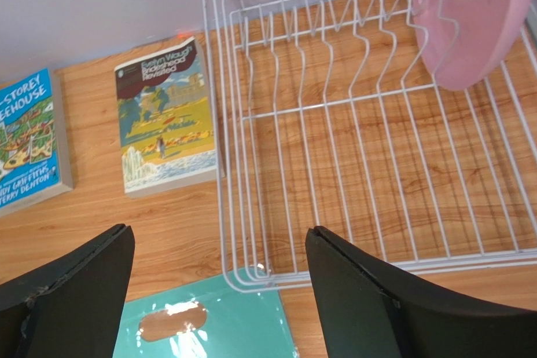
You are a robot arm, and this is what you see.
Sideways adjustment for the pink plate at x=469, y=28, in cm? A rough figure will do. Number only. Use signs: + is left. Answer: -24
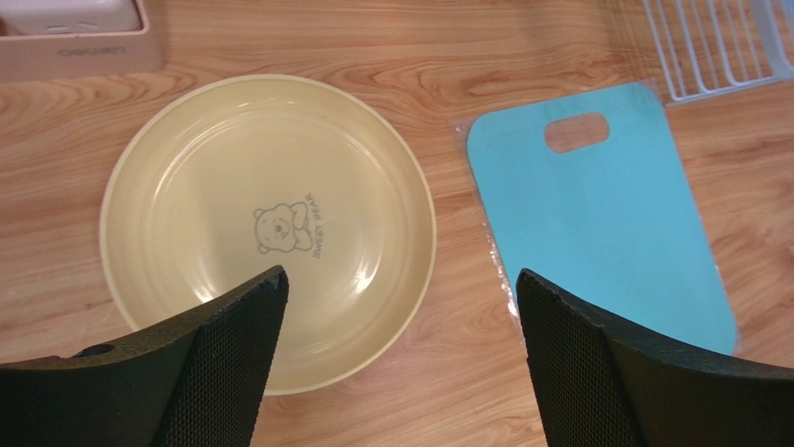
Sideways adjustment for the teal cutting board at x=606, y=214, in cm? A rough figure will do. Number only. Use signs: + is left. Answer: -19
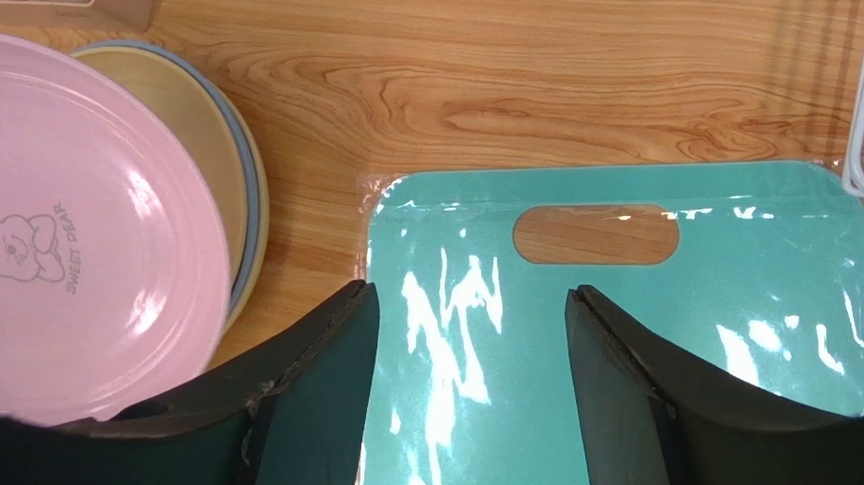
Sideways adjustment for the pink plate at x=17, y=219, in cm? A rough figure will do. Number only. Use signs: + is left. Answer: 21
